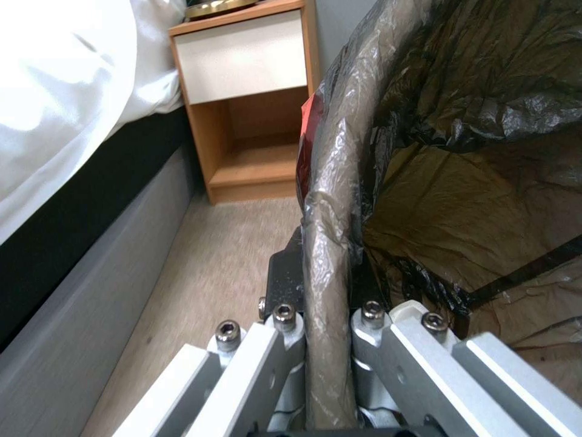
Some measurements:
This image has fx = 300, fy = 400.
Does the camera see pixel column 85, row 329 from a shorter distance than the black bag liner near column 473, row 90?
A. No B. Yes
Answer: A
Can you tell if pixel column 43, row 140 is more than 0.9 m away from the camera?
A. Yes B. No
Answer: B
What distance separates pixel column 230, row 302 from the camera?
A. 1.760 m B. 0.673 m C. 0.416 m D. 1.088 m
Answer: B
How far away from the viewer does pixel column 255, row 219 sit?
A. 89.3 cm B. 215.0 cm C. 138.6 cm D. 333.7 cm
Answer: A
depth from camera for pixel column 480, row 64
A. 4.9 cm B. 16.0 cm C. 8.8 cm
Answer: B
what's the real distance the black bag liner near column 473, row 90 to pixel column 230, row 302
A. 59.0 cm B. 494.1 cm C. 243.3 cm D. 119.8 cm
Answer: A
